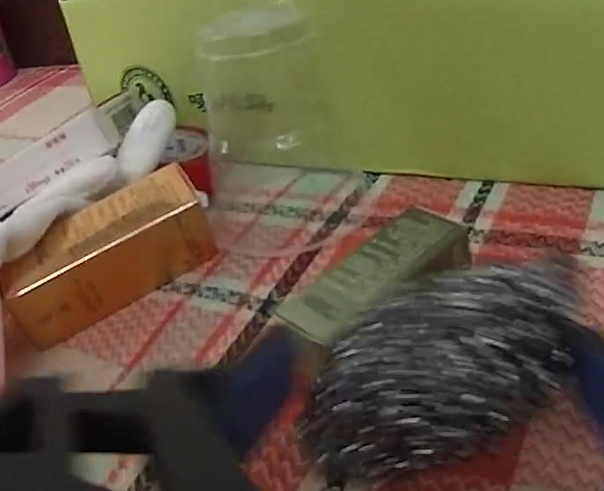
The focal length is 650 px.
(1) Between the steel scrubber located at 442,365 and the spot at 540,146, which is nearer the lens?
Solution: That would be the steel scrubber located at 442,365.
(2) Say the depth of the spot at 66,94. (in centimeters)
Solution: About 46.3 centimeters from the camera.
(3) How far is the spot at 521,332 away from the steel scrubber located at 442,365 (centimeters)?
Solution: Somewhere around 1.7 centimeters.
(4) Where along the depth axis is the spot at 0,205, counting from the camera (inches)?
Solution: I'd say 10.3 inches.
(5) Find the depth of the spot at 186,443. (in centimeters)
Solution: About 7.8 centimeters from the camera.
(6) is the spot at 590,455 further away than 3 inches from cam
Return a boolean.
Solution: true
